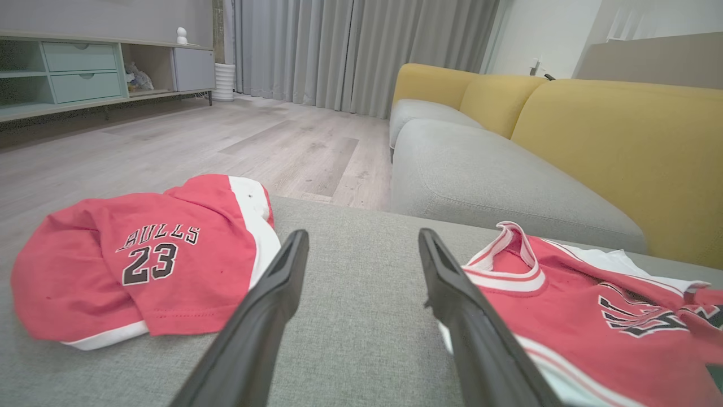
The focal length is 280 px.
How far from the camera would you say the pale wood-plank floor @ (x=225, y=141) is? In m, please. Approximately 1.737 m.
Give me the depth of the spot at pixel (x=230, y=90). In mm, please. 2852 mm.
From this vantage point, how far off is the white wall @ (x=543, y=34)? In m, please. Estimated at 1.894 m.
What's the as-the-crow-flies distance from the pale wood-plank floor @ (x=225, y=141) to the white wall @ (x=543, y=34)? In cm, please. About 230.4 cm apart.
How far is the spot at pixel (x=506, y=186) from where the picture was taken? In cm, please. The camera is 65.1 cm from the spot at pixel (x=506, y=186).
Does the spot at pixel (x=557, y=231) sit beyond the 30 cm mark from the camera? yep
